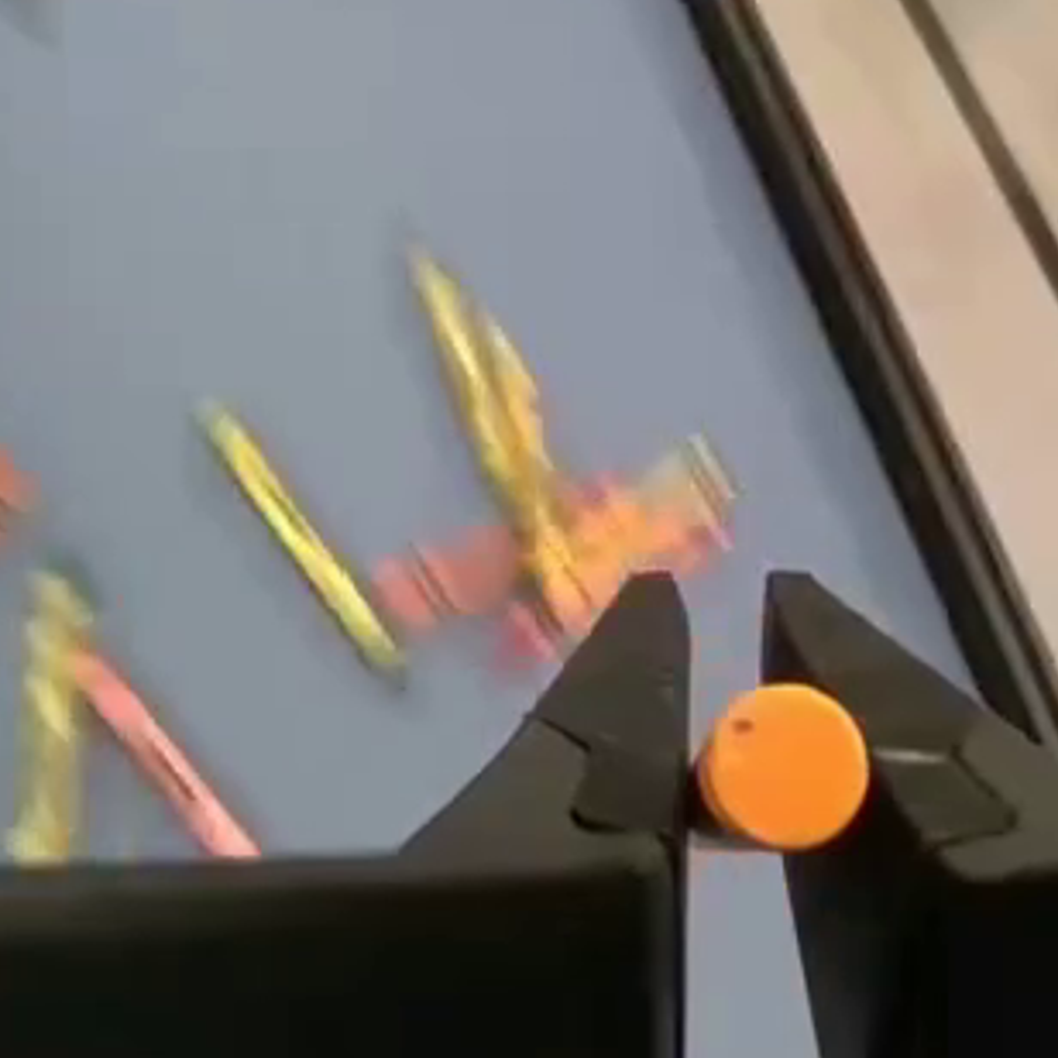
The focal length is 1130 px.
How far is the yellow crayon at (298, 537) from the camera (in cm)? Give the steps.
Real size ~ 9.5 cm
Endpoints: (205, 405), (400, 679)
Size in the image = sqrt((400 - 205)**2 + (679 - 405)**2) = 336 px
Distance from the camera = focal length * real size / size in the image = 1130 * 9.5 / 336 = 31.9 cm
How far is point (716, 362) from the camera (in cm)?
39.1
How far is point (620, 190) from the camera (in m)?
0.407
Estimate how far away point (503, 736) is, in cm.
31.0
